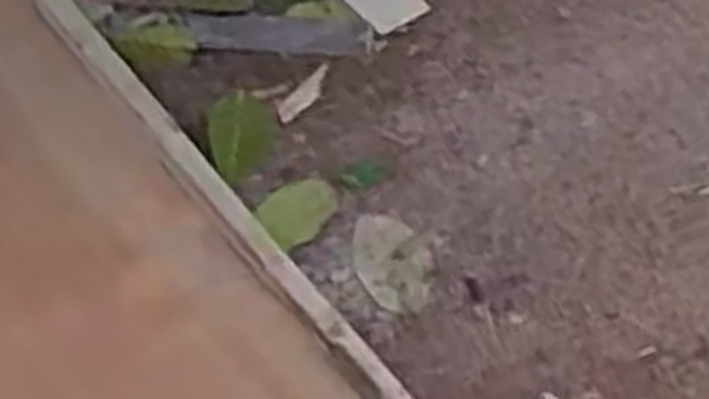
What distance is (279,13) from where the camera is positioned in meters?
2.11

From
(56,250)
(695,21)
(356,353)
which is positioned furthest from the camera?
(695,21)

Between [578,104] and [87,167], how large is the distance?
0.73 m

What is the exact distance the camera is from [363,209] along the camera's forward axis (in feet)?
6.07

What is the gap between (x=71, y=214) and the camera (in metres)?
1.88

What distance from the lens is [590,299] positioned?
1.77 meters

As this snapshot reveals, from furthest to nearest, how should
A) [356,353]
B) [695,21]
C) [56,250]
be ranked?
[695,21]
[56,250]
[356,353]

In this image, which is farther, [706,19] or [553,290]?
[706,19]

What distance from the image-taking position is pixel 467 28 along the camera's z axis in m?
2.03

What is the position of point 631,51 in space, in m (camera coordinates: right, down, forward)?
(0.435, -0.233, 2.033)

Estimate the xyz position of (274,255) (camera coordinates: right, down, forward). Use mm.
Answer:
(-105, 75, 1778)

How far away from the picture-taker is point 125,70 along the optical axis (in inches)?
80.35

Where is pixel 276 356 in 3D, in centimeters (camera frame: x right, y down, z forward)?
(-9.8, 19.9, 169.0)

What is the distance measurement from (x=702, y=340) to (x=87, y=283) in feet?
2.69

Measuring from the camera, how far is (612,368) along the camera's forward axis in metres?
1.69

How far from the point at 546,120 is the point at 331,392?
0.56 metres

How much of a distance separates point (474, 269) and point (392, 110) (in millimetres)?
299

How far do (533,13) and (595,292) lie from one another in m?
0.52

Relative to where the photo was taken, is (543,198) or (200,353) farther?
(543,198)

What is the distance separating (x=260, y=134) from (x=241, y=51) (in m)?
0.15

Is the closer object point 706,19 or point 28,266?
point 28,266

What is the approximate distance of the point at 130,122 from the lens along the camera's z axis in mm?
1998

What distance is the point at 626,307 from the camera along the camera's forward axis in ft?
5.76
